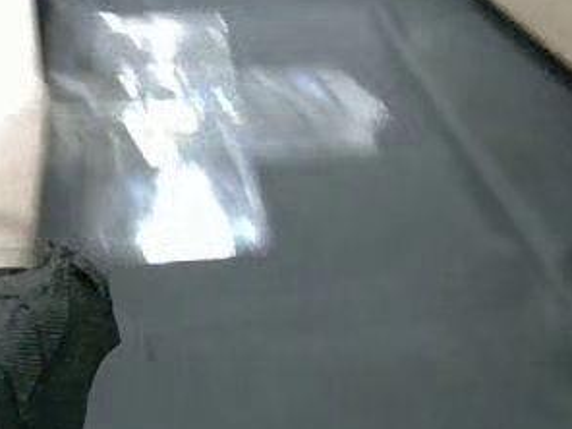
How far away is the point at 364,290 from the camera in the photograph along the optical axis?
0.203 meters

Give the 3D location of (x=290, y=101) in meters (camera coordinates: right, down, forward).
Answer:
(0.002, -0.038, 0.267)

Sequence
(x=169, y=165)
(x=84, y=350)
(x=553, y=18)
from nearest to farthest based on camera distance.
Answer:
(x=84, y=350)
(x=169, y=165)
(x=553, y=18)

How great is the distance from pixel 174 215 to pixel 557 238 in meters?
0.109

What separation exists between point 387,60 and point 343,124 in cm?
4.7

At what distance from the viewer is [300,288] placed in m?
0.202

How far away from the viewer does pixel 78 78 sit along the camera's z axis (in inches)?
10.60

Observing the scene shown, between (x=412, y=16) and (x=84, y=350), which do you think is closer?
(x=84, y=350)

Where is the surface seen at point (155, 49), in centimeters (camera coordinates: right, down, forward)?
(-4.7, -6.0, 28.6)

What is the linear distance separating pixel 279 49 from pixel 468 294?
0.428ft

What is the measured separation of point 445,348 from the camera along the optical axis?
190 mm

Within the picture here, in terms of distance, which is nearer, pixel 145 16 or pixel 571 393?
pixel 571 393

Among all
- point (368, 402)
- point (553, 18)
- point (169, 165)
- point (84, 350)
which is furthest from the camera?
point (553, 18)

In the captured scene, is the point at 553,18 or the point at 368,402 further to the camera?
the point at 553,18

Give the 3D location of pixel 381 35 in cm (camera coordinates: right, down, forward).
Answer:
(3.8, -7.0, 30.6)

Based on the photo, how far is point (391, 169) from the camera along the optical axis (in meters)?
0.243

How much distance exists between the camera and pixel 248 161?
0.790ft

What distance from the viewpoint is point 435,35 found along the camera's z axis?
0.309 metres

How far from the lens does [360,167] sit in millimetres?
243

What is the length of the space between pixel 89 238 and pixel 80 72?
0.084 m

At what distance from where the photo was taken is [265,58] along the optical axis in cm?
28.7

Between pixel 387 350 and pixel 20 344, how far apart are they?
12.4 centimetres

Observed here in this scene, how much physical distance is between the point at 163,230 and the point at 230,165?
0.035 metres
